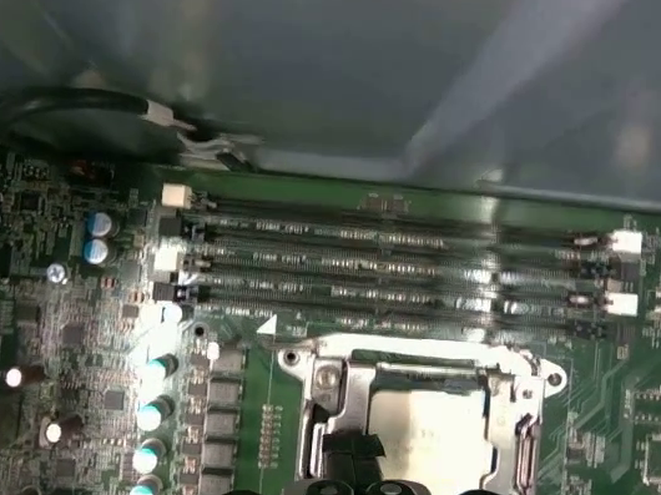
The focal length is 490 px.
Operator: Is distance camera to the motherboard at (72, 333) smaller than 9 cm?
a. No
b. Yes
Robot: a
Operator: Is distance camera to the cpu at (427, 429) smaller than 9.6 cm?
a. Yes
b. No
Robot: b
Operator: Is distance camera to point (448, 313) smaller than 9 cm?
a. Yes
b. No
Robot: b
